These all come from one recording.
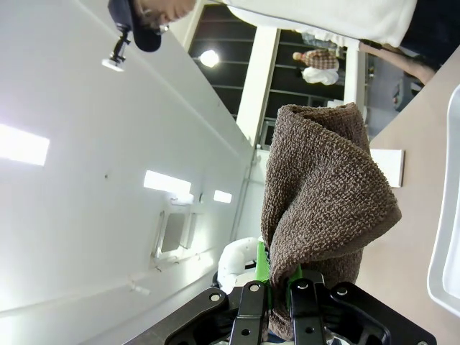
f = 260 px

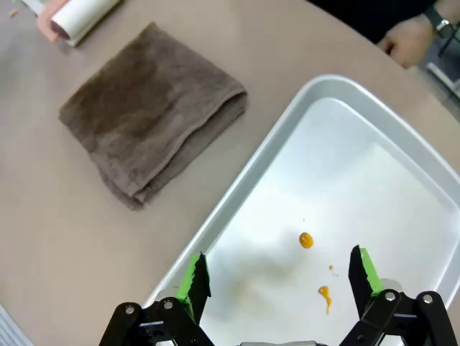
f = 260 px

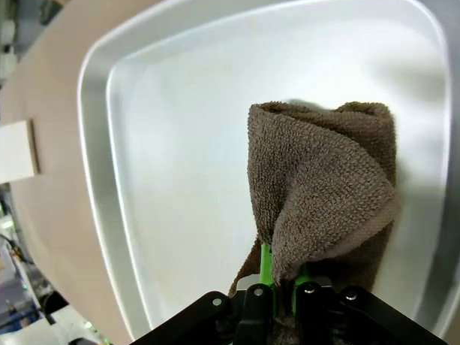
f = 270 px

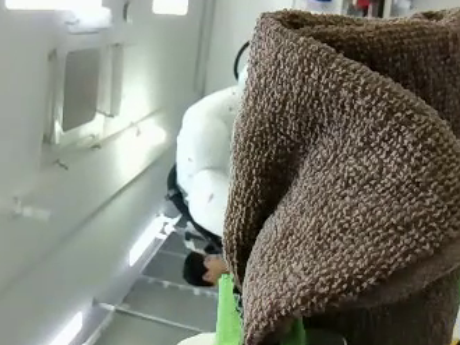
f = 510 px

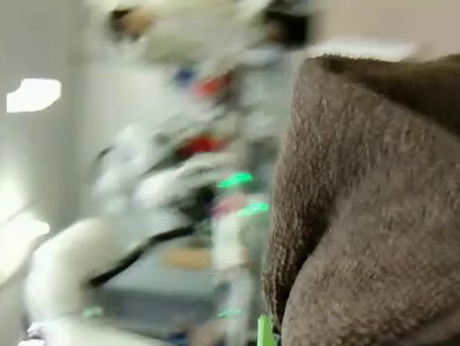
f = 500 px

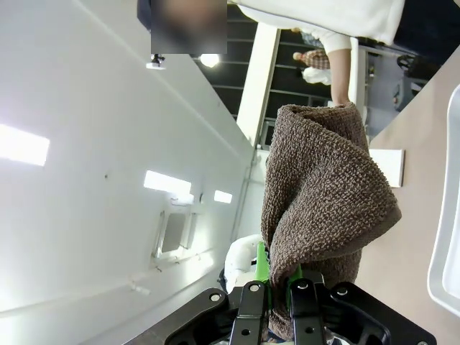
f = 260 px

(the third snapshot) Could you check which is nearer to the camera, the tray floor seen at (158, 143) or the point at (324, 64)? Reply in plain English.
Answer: The point at (324, 64), by the look of it.
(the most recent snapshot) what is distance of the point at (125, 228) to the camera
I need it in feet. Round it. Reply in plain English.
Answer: About 8 ft from the camera.
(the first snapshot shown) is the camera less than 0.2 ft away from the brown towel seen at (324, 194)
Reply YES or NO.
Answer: NO
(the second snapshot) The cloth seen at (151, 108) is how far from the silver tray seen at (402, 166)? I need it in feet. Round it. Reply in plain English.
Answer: Roughly 1 ft in a straight line.
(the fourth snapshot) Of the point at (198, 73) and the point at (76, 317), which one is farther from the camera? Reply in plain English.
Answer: The point at (198, 73) is deeper.
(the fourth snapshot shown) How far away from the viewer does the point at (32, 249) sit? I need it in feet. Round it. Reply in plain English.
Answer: I'd say 9 ft.
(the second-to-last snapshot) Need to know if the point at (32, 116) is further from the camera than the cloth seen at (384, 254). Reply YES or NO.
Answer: YES
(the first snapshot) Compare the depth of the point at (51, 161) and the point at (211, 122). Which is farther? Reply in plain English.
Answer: The point at (211, 122), it's more distant.
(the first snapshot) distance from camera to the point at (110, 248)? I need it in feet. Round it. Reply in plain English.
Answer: It's about 7 ft away.
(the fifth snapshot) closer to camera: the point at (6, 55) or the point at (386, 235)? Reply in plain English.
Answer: Should be the point at (386, 235).
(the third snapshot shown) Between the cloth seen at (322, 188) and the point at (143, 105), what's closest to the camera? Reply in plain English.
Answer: The cloth seen at (322, 188) is nearer.
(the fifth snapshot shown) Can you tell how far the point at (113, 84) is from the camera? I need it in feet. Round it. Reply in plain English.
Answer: I'd estimate 19 ft.
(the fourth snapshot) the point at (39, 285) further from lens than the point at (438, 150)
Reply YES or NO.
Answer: YES
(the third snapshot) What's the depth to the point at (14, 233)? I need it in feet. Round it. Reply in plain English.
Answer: Maybe 5 ft.
